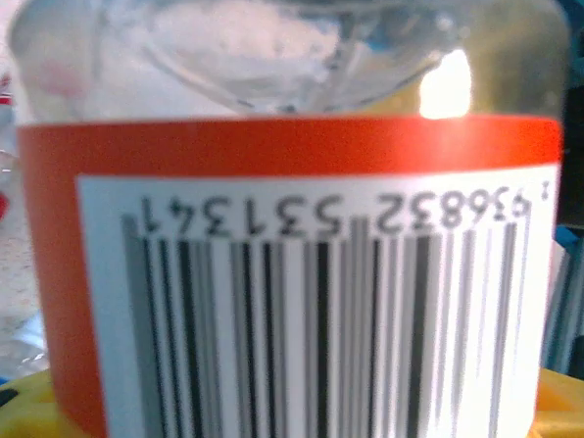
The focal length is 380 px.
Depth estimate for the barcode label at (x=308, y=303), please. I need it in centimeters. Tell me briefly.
The range from the camera to the barcode label at (x=308, y=303) is 4.5 cm.
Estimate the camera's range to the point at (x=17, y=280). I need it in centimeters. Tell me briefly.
The point at (x=17, y=280) has a depth from the camera of 27.5 cm.
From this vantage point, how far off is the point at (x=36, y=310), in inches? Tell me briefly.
The distance from the camera to the point at (x=36, y=310) is 10.7 in.
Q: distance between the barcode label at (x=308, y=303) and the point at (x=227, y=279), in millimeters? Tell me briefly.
As the crow flies, the barcode label at (x=308, y=303) to the point at (x=227, y=279) is 10 mm.
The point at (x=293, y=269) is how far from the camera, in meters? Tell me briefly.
The distance from the camera to the point at (x=293, y=269) is 0.044 m.
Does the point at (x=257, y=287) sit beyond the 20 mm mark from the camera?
yes
